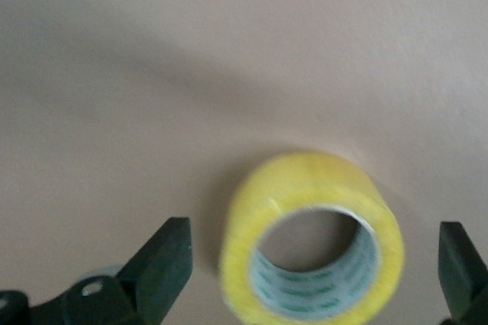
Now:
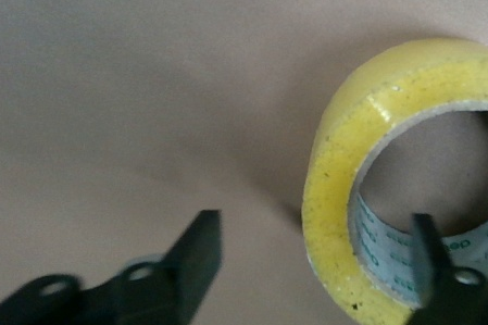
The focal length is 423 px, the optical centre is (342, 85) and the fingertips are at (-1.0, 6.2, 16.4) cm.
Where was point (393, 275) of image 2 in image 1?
[281, 303]
